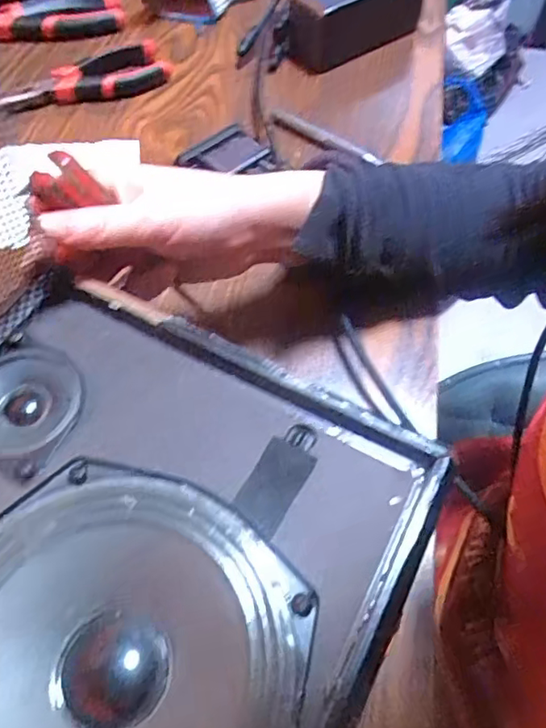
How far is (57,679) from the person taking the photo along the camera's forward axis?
0.21 meters

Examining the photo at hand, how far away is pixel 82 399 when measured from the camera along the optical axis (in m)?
0.25

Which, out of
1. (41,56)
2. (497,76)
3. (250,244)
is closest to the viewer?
(250,244)

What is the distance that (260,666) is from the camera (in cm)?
19.7

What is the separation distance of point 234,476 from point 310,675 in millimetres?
74

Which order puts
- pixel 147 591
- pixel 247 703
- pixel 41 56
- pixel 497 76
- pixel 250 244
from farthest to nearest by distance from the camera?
pixel 497 76 > pixel 41 56 > pixel 250 244 > pixel 147 591 > pixel 247 703

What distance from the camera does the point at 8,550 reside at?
216 millimetres

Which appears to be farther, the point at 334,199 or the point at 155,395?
the point at 334,199

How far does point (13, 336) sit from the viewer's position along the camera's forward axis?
0.854 feet

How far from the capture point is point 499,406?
565mm

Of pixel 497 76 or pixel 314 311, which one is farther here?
pixel 497 76

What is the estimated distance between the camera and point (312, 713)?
0.615ft

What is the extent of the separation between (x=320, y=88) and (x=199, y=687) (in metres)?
0.46

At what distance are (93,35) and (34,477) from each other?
0.46 meters

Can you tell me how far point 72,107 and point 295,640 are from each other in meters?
0.45

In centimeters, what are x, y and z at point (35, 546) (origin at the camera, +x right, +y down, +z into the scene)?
(-8.7, 6.7, 21.7)

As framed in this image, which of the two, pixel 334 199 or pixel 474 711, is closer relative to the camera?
pixel 334 199

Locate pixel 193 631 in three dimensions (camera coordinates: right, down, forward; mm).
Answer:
(-28, 94, 207)

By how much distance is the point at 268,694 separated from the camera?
191mm

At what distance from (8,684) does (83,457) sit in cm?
7.9

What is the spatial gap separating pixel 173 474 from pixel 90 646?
0.07 metres

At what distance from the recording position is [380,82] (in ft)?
1.69

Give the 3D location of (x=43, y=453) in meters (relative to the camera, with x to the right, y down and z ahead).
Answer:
(-0.091, 0.036, 0.235)
